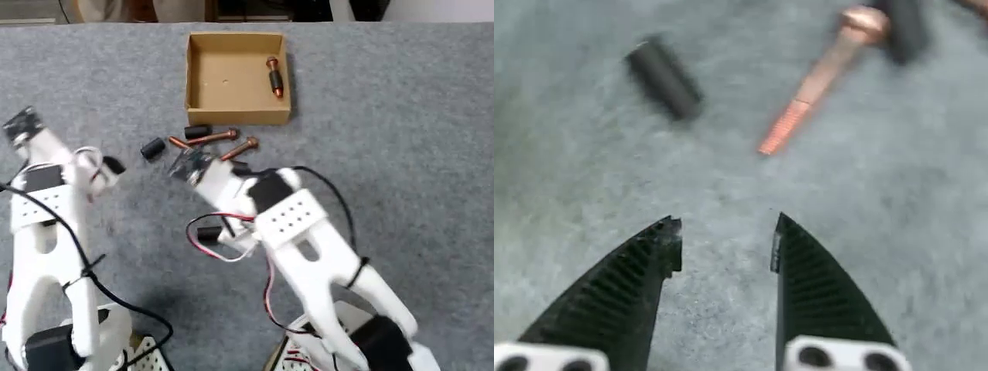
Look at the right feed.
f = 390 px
Question: Estimate the distance that separates the bolt at 817,79 and the sleeve at 664,78.
A) 3 in
B) 5 in
Answer: A

Question: Depth reading at the bolt at 817,79?
A) 14 in
B) 7 in
C) 2 in
D) 3 in
Answer: B

